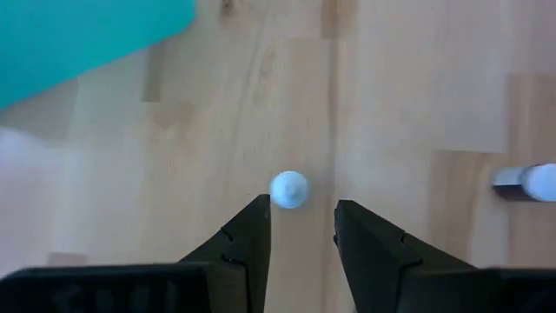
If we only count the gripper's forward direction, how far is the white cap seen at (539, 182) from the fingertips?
about 2.2 cm
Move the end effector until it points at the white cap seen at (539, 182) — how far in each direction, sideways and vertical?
11.0 cm right and 0.1 cm up
